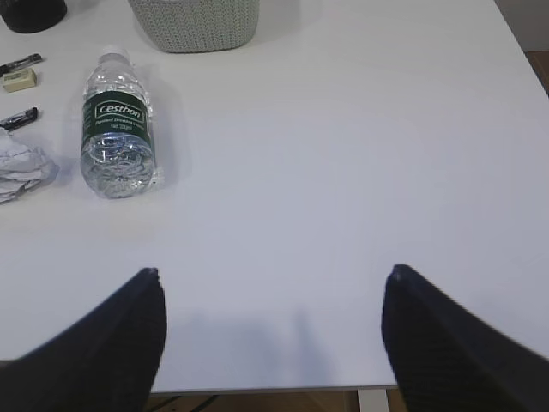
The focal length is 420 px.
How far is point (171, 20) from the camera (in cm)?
45.8
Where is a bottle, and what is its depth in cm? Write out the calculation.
Position in the image: (116, 123)
Edge pixels: (82, 129), (151, 119)
Size in pixels = √((151 − 82)² + (129 − 119)²) = 70 px
Physical size ≈ 6.3 cm
Distance = focal length × physical size ÷ size in pixels = 420 × 6.3 ÷ 70 = 37.8 cm
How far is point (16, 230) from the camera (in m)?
0.379
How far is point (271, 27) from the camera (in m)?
0.529
